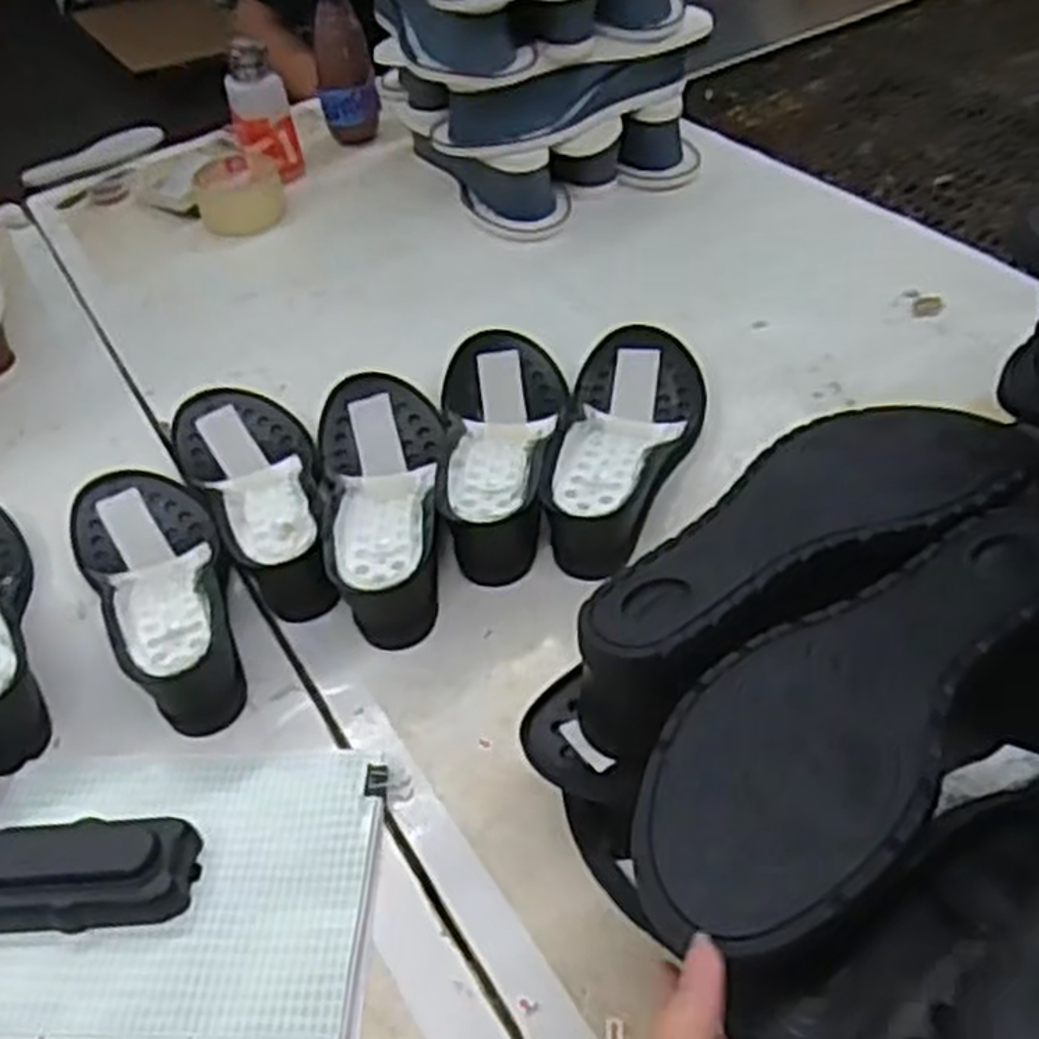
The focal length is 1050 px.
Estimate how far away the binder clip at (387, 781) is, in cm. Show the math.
Opposite edges: (363, 787), (411, 787)
True span ≈ 2.5 cm
Apparent span = 411 - 363 = 48 px
Distance from the camera = focal length · true span / apparent span = 1050 · 2.5 / 48 = 54.7 cm
